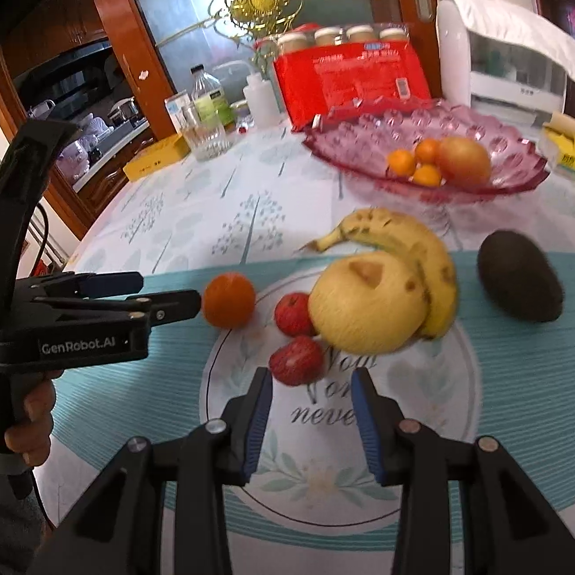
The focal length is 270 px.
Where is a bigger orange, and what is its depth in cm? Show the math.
Location: (230, 294)
Edges: (226, 328), (230, 272)
Size in pixels = sqrt((230 - 226)**2 + (328 - 272)**2) = 56 px
Physical size ~ 4.4 cm
Depth = focal length * physical size / size in pixels = 270 * 4.4 / 56 = 21.2 cm
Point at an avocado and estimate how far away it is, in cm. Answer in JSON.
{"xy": [517, 276], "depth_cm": 14.1}
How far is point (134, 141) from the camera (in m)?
1.195
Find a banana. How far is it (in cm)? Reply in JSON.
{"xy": [394, 232], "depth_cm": 20.7}
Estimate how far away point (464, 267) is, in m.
0.205
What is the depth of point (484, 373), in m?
0.155
